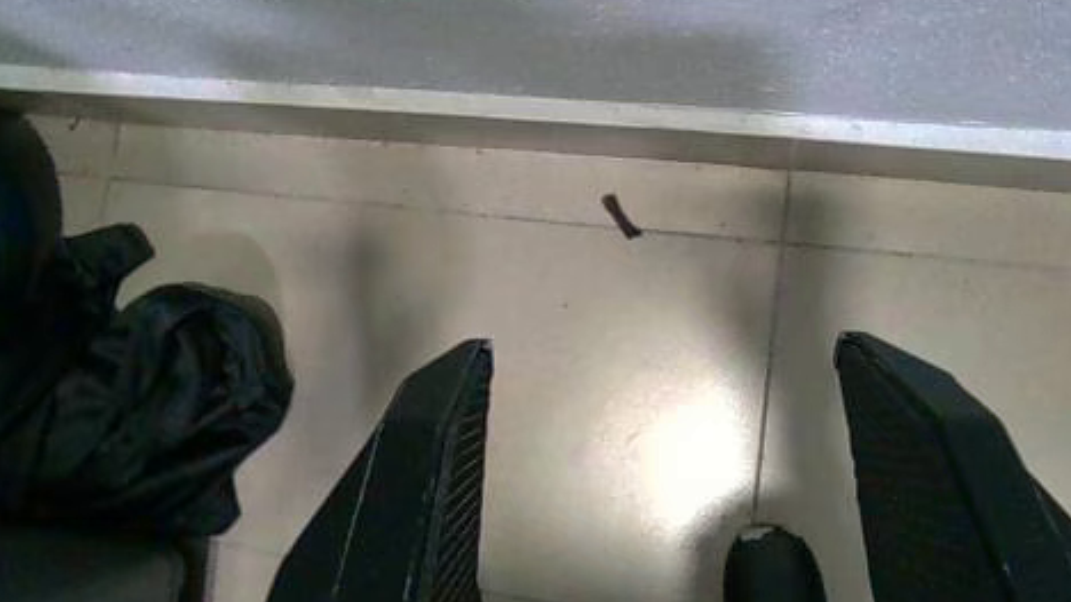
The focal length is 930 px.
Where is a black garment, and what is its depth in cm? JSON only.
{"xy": [56, 406], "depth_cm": 71.0}
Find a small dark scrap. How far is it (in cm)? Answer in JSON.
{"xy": [630, 230], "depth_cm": 70.9}
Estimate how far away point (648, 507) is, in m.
0.684
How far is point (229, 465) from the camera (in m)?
0.735
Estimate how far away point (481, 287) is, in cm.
72.8
